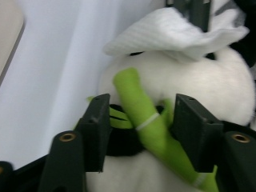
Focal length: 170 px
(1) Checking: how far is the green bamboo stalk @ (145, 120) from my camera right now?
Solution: 10 centimetres
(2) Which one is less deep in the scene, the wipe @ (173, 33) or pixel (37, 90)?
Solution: the wipe @ (173, 33)
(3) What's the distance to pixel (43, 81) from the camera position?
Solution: 25 centimetres
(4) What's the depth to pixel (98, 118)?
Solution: 8 centimetres
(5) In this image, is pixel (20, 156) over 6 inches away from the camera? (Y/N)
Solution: Y
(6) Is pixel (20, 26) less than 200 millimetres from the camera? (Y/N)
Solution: N
